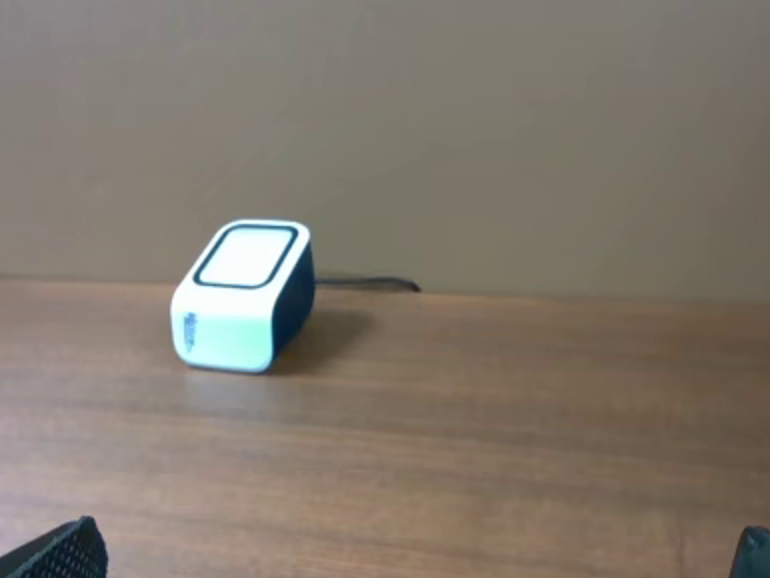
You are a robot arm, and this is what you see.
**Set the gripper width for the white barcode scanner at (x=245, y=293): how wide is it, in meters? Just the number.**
0.111

